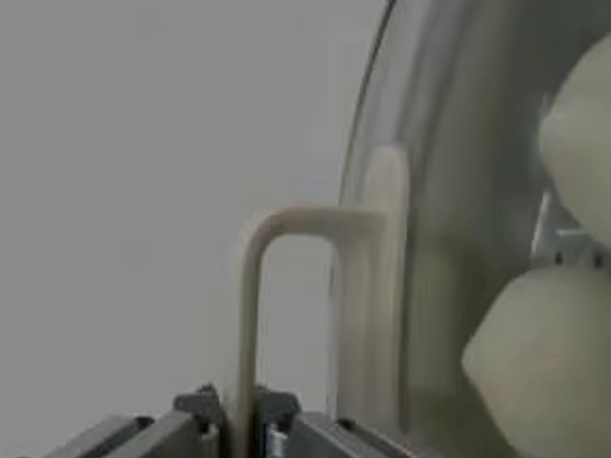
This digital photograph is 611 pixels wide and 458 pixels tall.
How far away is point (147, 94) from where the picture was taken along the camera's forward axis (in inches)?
20.79

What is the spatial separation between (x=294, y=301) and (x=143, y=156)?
15.9 cm

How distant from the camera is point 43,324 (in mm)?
500

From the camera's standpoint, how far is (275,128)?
540 mm

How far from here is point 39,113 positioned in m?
0.515

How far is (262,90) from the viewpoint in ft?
1.776

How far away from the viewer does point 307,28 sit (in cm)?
54.9

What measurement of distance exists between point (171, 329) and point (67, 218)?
0.377 feet

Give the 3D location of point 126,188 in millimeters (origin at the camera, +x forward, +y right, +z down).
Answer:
(520, -137, -31)

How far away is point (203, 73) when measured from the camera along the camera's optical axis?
535 mm

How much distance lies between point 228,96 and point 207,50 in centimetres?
4.0

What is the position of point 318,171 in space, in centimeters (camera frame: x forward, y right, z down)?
(54.2, 0.8, -4.4)

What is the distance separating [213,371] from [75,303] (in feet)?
0.377

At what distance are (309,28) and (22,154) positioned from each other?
0.794 feet

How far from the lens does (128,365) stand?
1.662ft

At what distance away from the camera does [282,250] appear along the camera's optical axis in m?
0.541

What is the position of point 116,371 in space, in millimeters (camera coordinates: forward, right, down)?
(505, -141, 106)
